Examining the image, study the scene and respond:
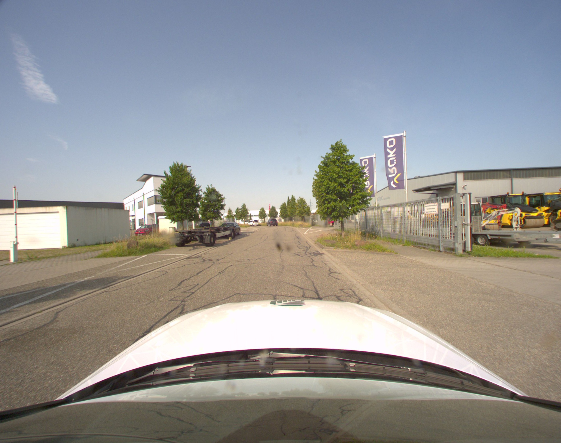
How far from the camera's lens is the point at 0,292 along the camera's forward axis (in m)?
5.18

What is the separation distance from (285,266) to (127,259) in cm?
770

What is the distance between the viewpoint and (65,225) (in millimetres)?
15134

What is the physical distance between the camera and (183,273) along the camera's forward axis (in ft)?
22.2

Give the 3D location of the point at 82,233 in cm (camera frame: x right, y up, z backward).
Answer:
(-1565, -100, -1628)

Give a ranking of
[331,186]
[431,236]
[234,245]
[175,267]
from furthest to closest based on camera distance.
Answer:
[234,245] > [331,186] > [431,236] > [175,267]

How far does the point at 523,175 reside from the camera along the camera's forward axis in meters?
32.8

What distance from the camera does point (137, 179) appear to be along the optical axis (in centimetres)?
4279

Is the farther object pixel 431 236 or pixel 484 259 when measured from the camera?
pixel 431 236

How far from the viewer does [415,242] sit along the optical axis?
10.2 meters

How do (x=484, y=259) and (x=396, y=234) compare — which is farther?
(x=396, y=234)

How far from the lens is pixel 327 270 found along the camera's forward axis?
6.52m

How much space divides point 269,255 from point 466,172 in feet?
127

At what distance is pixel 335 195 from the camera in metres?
11.8

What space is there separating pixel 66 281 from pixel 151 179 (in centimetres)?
3753

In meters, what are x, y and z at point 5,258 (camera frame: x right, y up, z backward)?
(-15.01, -2.01, -11.29)

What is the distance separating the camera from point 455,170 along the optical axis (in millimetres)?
32870

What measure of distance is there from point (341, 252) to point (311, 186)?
5.00 meters

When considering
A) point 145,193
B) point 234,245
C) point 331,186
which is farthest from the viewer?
point 145,193

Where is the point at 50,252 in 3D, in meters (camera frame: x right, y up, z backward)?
(-14.26, -1.96, -12.78)

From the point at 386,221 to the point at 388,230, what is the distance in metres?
0.61

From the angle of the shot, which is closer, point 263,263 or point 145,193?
point 263,263

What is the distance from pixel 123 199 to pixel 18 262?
199 feet
